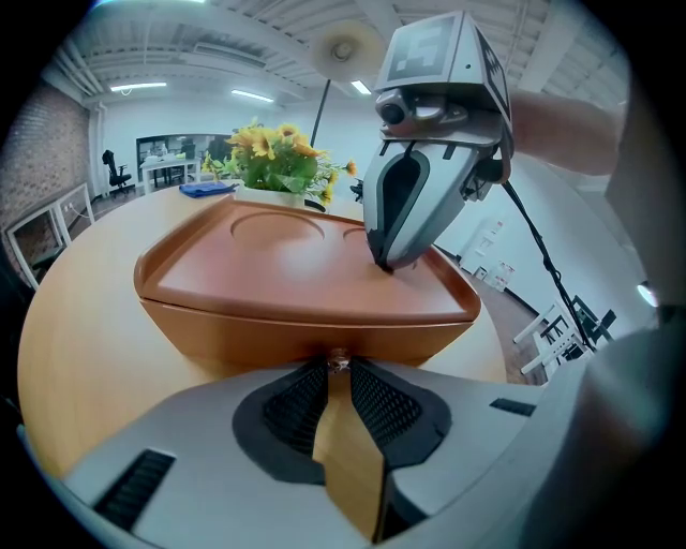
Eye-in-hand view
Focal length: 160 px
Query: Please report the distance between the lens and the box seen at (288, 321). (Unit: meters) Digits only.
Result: 0.086
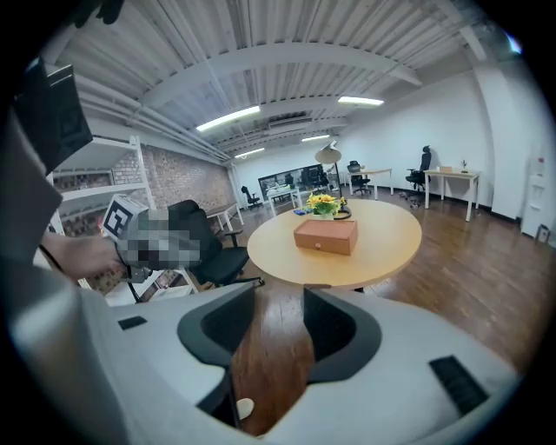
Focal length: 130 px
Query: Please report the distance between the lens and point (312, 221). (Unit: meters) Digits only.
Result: 0.607
